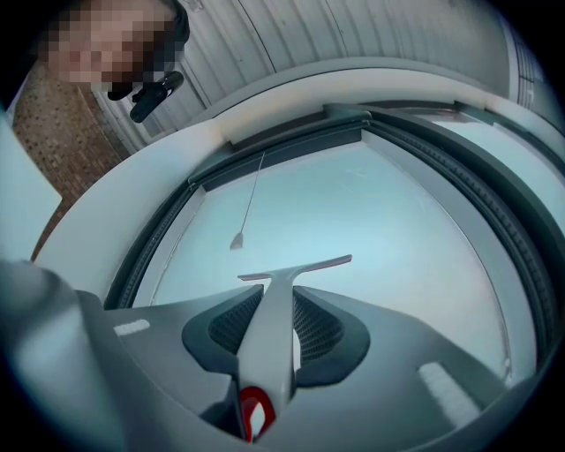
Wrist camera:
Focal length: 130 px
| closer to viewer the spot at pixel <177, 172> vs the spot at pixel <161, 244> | The spot at pixel <161, 244> |
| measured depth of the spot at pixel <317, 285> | 188 mm |
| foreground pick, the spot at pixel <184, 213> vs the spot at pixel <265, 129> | The spot at pixel <184, 213> |
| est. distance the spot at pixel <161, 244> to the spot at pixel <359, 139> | 838 mm |
